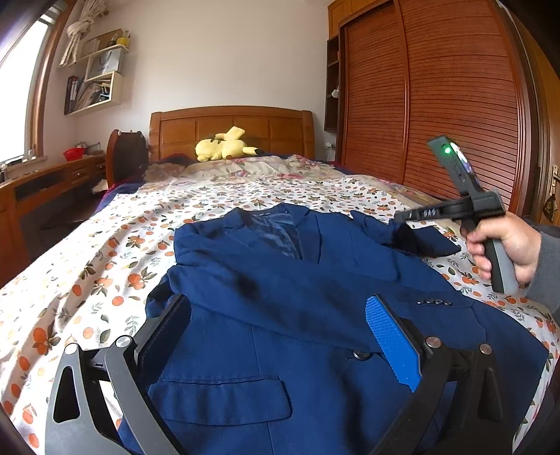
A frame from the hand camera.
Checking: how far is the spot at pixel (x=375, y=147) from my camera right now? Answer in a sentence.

It's 1.26 m away.

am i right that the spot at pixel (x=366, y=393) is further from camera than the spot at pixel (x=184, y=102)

no

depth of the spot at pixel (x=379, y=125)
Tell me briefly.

Roughly 1.17 m.

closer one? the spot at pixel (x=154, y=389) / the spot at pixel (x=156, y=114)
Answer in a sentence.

That's the spot at pixel (x=154, y=389).

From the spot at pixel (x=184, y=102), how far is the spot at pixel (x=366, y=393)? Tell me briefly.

2.12 m or so.

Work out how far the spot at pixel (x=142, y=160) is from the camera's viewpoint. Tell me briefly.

Maybe 1.37 m.

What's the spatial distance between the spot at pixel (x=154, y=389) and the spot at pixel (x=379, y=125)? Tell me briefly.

Looks like 1.56 m.

